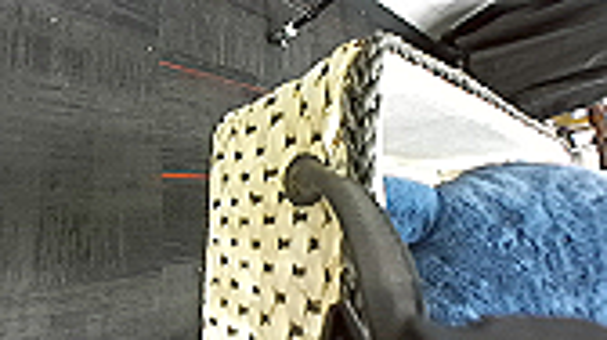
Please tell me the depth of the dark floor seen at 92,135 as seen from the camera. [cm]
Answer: About 77.0 cm from the camera.
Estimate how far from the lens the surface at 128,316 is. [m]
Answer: I'd estimate 0.748 m.
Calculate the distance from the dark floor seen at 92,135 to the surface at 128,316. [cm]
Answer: It's about 43.5 cm.
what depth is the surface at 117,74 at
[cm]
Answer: About 83.7 cm.
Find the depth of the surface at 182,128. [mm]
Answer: 934 mm from the camera.
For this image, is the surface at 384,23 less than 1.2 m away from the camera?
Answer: no
